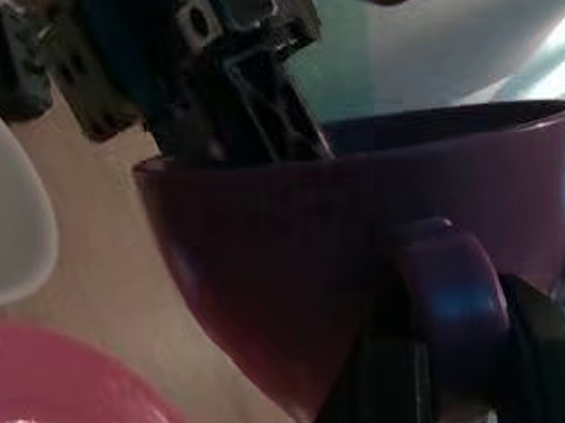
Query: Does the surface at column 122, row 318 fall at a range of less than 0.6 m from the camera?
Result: yes
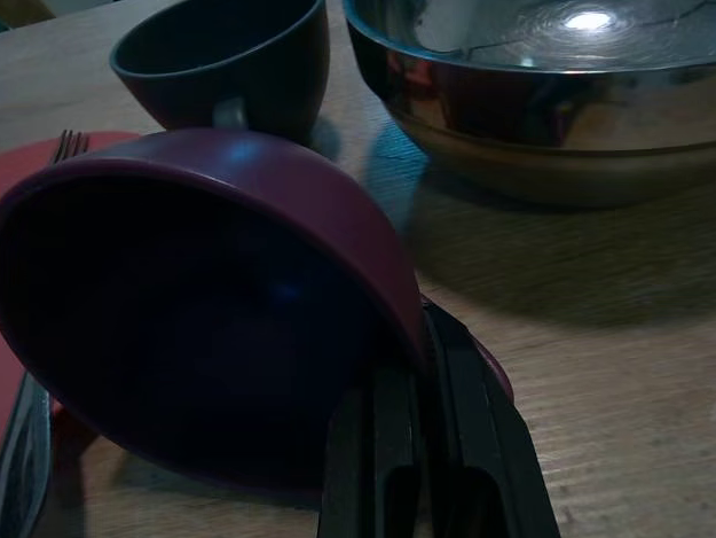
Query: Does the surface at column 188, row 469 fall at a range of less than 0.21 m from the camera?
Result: yes
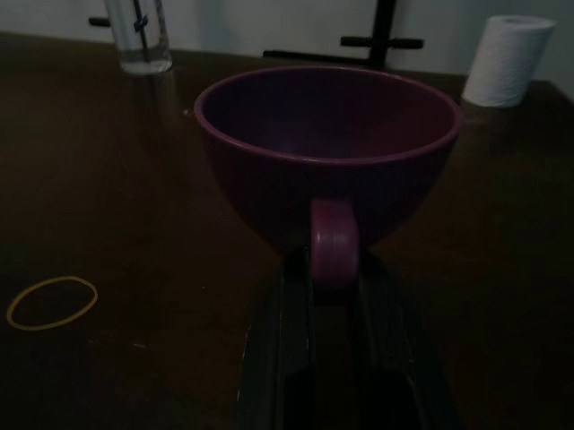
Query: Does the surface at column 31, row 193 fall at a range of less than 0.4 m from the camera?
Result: yes
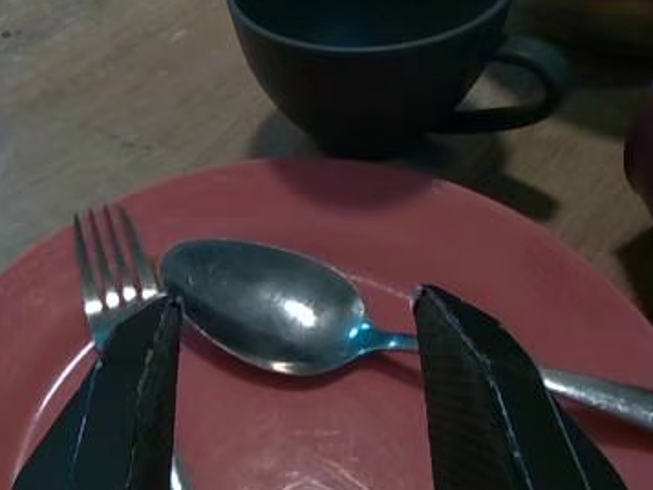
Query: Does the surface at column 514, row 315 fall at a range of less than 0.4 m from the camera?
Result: yes
